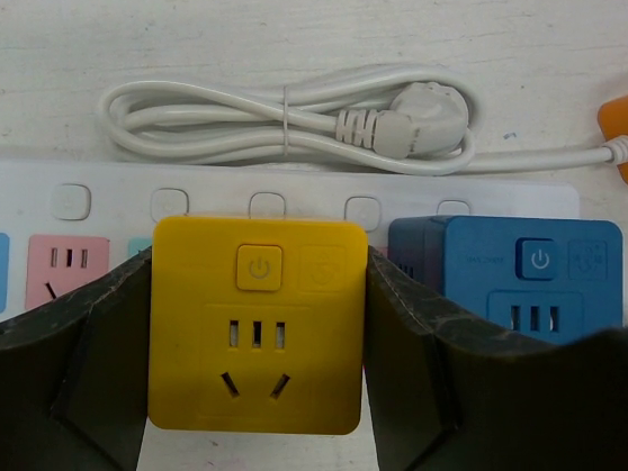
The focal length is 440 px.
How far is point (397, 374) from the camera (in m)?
0.09
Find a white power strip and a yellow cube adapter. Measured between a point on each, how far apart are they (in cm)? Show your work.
White power strip: pixel (23, 200), depth: about 18.2 cm
Yellow cube adapter: pixel (256, 329), depth: about 12.0 cm
Gap across the image: about 10.6 cm
Depth gap = 18.2 - 12.0 = 6.2 cm
Distance = sqrt(gap across the image^2 + depth gap^2) = sqrt(10.6^2 + 6.2^2) = 12.3 cm
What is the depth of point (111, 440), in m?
0.10
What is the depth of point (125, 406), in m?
0.11
